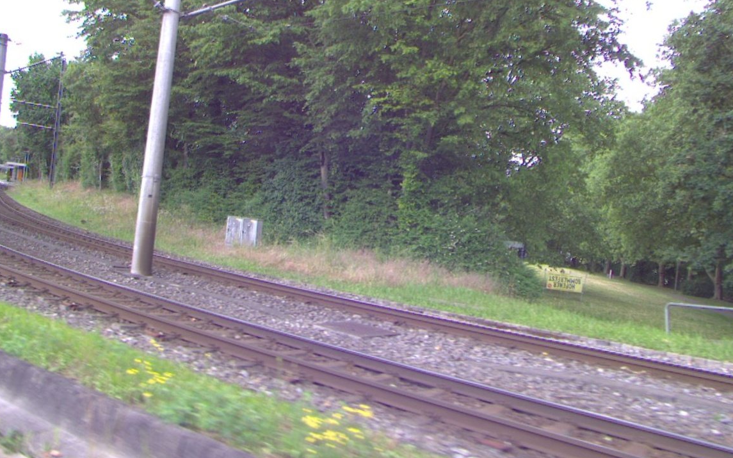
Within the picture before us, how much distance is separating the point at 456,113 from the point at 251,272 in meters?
6.91

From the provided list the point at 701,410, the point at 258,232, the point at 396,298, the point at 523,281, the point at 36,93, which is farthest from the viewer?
the point at 36,93

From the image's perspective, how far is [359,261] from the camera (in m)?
18.0

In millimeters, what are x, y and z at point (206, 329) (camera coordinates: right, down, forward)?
(-2176, 1314, 8451)

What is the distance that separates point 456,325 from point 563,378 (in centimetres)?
449

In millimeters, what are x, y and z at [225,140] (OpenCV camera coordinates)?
(-5712, -3439, 25322)

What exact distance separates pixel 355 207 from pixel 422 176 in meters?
3.03

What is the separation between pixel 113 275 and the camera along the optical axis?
1300 centimetres

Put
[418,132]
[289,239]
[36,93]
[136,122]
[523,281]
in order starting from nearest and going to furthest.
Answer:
[418,132], [523,281], [289,239], [136,122], [36,93]

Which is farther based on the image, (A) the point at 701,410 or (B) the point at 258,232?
(B) the point at 258,232

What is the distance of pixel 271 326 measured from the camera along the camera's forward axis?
9319mm

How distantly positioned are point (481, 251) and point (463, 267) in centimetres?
76

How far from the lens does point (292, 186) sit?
2380 cm

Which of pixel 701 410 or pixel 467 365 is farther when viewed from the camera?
pixel 467 365

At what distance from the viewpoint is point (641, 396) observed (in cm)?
685

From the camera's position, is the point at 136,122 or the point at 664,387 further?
the point at 136,122

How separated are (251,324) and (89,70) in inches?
1099

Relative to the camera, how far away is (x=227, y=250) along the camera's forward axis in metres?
20.5

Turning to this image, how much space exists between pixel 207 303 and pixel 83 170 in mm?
39277

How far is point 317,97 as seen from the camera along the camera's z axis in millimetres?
20741

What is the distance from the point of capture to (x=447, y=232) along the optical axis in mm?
19452

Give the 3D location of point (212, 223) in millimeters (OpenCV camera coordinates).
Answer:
(-6738, -209, 27179)

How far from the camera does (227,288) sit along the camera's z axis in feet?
40.5
